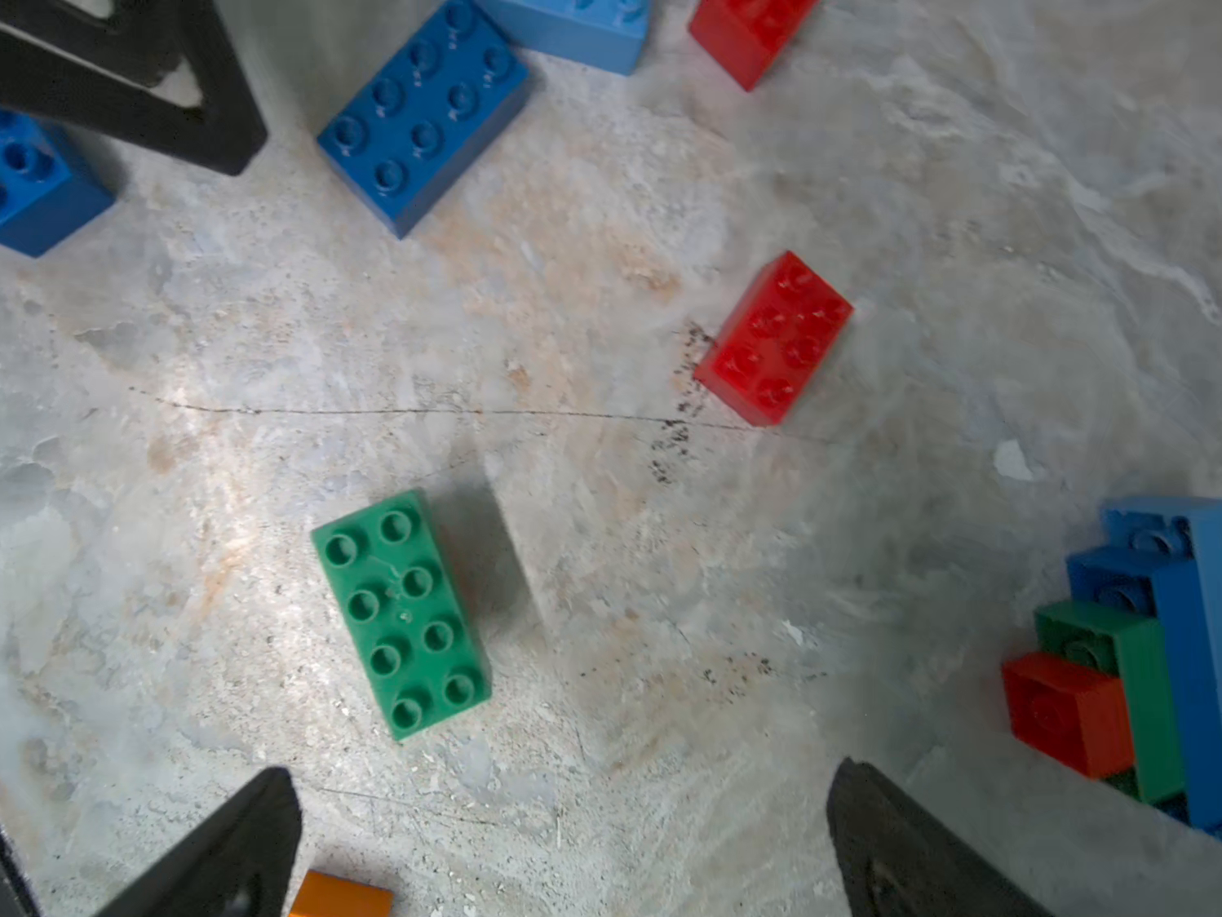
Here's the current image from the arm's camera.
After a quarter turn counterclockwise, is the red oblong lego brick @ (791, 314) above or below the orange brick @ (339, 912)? above
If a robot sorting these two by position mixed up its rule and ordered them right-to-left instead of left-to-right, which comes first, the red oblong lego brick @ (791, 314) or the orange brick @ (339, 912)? the red oblong lego brick
